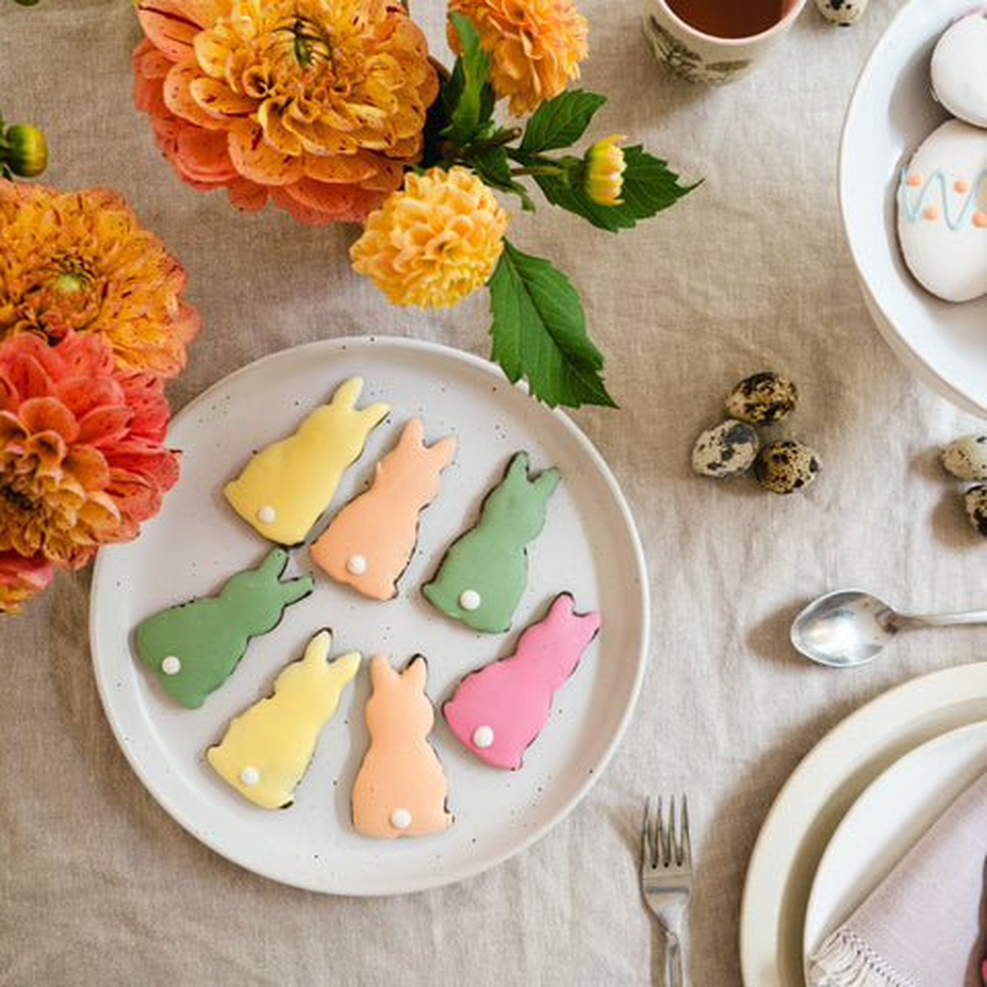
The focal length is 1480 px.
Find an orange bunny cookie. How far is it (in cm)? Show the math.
Location: (385, 517)
Opposite edges: (346, 580), (449, 436)
Size in the image = √((449 − 346)² + (580 − 436)²) = 177 px
Actual size ≈ 8.3 cm
Distance from the camera = focal length × actual size / size in the image = 1480 × 8.3 / 177 = 69.4 cm
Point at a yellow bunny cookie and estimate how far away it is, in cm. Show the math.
Location: (305, 467)
Opposite edges: (253, 525), (362, 381)
Size in the image = √((362 − 253)² + (525 − 381)²) = 181 px
Actual size ≈ 8.5 cm
Distance from the camera = focal length × actual size / size in the image = 1480 × 8.5 / 181 = 69.5 cm
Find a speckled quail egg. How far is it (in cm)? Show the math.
Location: (761, 399)
Opposite edges: (726, 406), (796, 393)
Size in the image = √((796 − 726)² + (406 − 393)²) = 71 px
Actual size ≈ 3.4 cm
Distance from the camera = focal length × actual size / size in the image = 1480 × 3.4 / 71 = 70.9 cm
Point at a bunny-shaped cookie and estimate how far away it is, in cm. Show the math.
Location: (399, 757)
Opposite edges: (385, 656), (401, 835)
Size in the image = √((401 − 385)² + (835 − 656)²) = 180 px
Actual size ≈ 8.4 cm
Distance from the camera = focal length × actual size / size in the image = 1480 × 8.4 / 180 = 69.1 cm
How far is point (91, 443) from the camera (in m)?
0.506
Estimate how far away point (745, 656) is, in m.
0.728
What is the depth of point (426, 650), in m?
0.709
